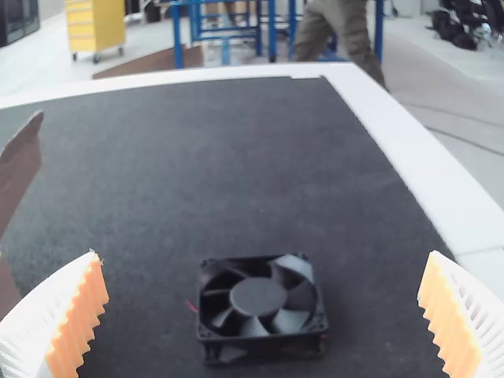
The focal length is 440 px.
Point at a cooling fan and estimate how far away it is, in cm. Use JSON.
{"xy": [261, 313], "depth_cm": 30.8}
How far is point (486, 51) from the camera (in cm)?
529.3
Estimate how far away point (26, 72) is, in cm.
447.7
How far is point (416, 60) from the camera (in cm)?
455.0
